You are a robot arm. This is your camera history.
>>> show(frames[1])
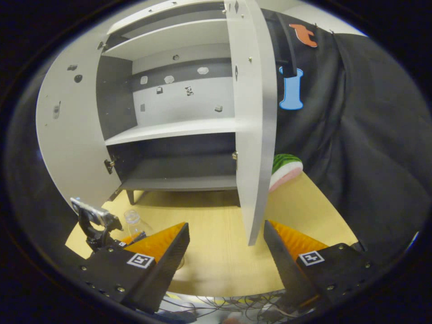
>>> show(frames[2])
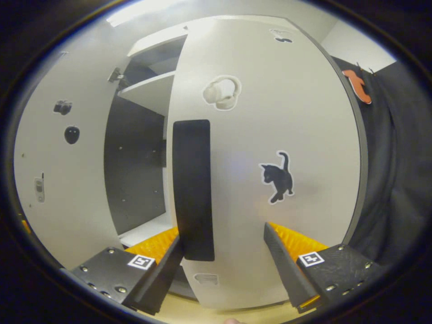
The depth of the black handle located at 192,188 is 0.110m.
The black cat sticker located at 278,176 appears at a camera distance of 0.133m.
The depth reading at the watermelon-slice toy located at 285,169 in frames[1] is 0.485m.
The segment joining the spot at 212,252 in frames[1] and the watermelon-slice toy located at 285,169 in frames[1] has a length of 0.407m.
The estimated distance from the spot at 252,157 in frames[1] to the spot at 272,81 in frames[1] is 0.116m.
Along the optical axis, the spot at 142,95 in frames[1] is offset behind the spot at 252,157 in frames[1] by 0.349m.
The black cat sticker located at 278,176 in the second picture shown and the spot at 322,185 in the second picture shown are 0.058m apart.
